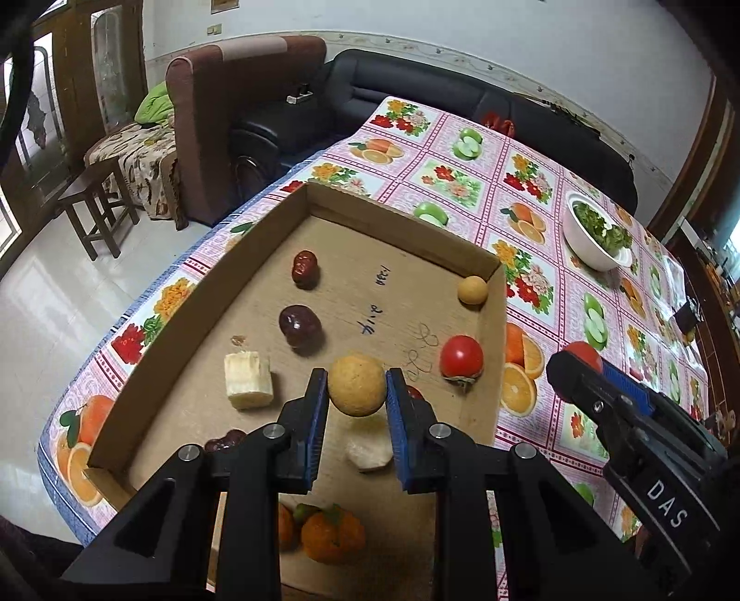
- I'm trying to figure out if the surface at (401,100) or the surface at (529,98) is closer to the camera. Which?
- Of the surface at (401,100) and the surface at (529,98), the camera is closer to the surface at (401,100).
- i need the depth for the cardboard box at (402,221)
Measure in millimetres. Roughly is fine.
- Seen from the camera, the cardboard box at (402,221) lies at a depth of 252mm.
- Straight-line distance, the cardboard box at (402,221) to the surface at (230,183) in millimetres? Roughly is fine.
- Going straight from the cardboard box at (402,221) to the surface at (230,183) covers 1315mm.
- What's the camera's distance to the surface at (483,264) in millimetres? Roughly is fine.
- Measured from the camera, the surface at (483,264) is 246mm away.
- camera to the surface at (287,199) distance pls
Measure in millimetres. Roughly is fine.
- From the lens, the surface at (287,199) is about 240mm away.
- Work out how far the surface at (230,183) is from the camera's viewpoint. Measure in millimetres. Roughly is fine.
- The distance from the camera to the surface at (230,183) is 1249mm.
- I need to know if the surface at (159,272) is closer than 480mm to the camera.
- No
